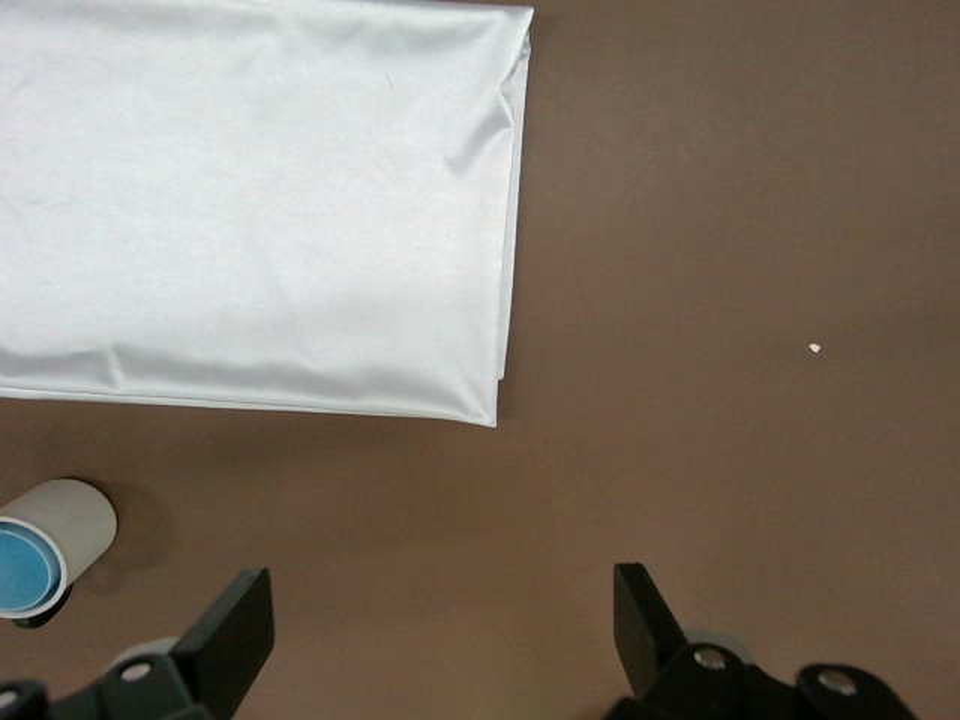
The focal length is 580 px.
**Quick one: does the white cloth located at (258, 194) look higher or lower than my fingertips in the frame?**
The white cloth located at (258, 194) is higher in the frame.

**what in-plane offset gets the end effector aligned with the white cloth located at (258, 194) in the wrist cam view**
Correction is 7.0in left and 6.5in up.

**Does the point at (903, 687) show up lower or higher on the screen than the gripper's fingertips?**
The point at (903, 687) is lower in the photo.

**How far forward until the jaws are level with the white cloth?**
Looks like 13.9in.

